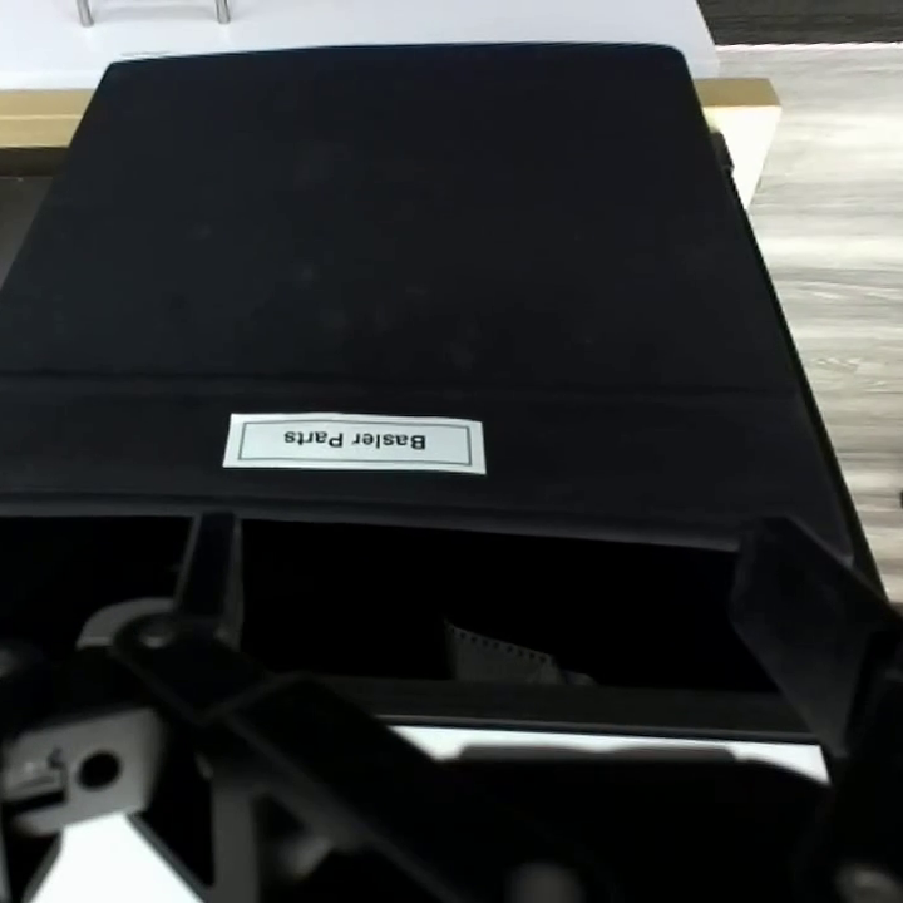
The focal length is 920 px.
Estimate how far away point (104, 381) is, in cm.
34.5
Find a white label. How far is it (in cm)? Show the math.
Pixel: (277, 440)
Edge pixels: (228, 438), (483, 446)
Size in the image = √((483 − 228)² + (446 − 438)²) = 255 px
Physical size ≈ 8.9 cm
Depth = focal length × physical size / size in the image = 920 × 8.9 / 255 = 32.1 cm
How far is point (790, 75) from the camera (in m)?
1.454
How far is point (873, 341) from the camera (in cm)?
184.9
